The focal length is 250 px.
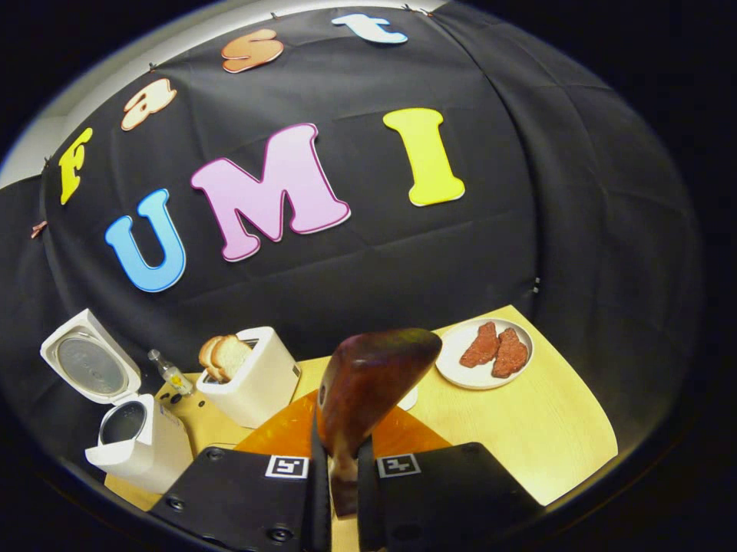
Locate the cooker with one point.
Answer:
(134, 438)

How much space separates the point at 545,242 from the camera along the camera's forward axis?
63.7 centimetres

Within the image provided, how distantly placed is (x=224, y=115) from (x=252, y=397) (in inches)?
29.24

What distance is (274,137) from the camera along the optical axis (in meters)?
0.468

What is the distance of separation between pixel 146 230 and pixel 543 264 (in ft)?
4.070

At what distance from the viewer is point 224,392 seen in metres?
0.313

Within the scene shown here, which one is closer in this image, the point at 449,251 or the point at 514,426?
the point at 514,426

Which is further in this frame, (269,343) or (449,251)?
(449,251)

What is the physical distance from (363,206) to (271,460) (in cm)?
57.2

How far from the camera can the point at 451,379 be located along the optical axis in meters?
0.378

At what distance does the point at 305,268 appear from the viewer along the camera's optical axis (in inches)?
23.60

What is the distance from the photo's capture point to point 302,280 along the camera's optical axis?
0.609m

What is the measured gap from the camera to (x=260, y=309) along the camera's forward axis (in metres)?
0.621

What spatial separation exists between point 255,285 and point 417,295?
0.440 m

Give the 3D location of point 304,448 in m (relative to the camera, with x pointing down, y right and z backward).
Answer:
(0.079, -0.023, -0.073)

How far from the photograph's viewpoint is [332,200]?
549 mm

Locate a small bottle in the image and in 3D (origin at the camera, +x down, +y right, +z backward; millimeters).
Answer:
(170, 372), at (304, -536, -454)

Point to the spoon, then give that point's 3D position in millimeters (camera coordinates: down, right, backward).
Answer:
(375, 376), at (34, 3, -67)

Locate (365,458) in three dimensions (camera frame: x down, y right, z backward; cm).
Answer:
(7.8, 0.2, -6.8)
